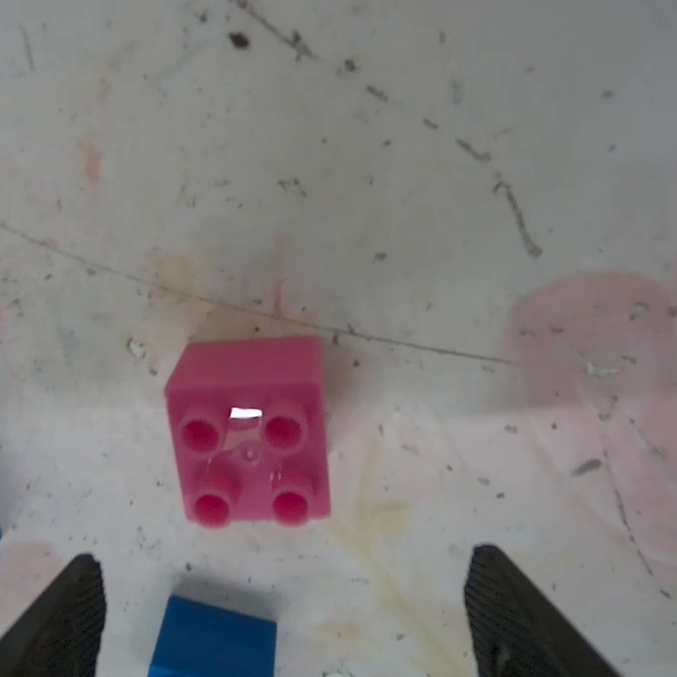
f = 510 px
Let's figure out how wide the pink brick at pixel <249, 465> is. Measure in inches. 1.2 inches
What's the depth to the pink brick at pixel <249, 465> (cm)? That's 10.4 centimeters.
